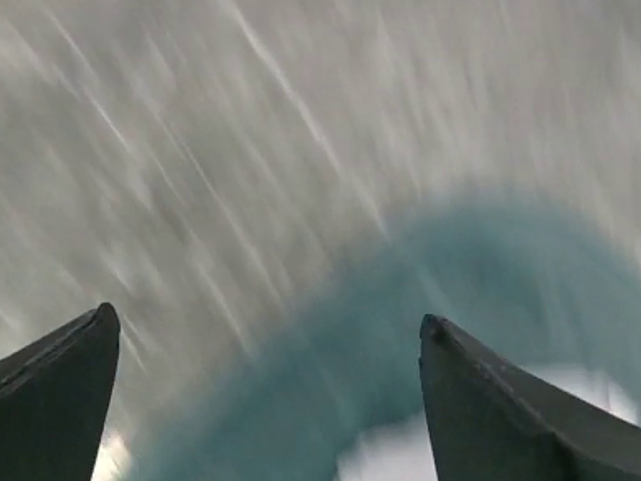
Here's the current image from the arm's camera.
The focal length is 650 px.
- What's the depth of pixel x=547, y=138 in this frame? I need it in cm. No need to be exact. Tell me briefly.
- The camera is separated from pixel x=547, y=138 by 42 cm.
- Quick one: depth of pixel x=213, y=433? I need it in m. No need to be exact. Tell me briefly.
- Pixel x=213, y=433 sits 0.33 m from the camera.
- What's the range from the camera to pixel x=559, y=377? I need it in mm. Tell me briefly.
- Seen from the camera, pixel x=559, y=377 lies at a depth of 369 mm.
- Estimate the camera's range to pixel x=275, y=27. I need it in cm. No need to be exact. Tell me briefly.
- The z-distance from the camera to pixel x=275, y=27 is 42 cm.
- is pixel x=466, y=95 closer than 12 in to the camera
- No.
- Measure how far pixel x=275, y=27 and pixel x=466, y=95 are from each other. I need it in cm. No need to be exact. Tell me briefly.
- Pixel x=466, y=95 lies at a distance from pixel x=275, y=27 of about 13 cm.
